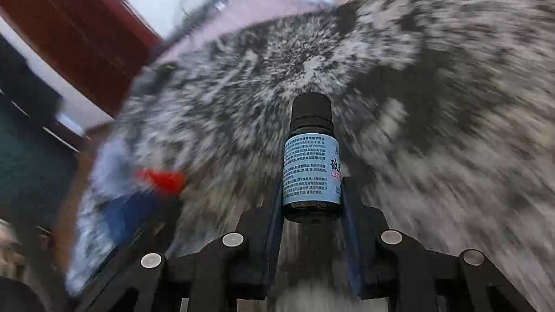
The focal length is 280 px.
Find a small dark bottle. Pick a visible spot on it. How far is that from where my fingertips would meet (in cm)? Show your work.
Where the fingertips would meet: pixel (314, 194), depth ≈ 12.9 cm
Small dark bottle: pixel (311, 152), depth ≈ 11.7 cm
Ahead = object depth - fingertip depth = 11.7 - 12.9 = -1.2 cm
Right of the fingertips ≈ -0.1 cm
Down from the fingertips ≈ -2.2 cm
Total distance = sqrt(ahead^2 + right^2 + down^2) = sqrt((-1.2)^2 + (-0.1)^2 + (-2.2)^2) = 2.5 cm
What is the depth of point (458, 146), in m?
0.15
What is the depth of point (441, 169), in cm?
14.8
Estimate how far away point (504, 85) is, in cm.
15.4
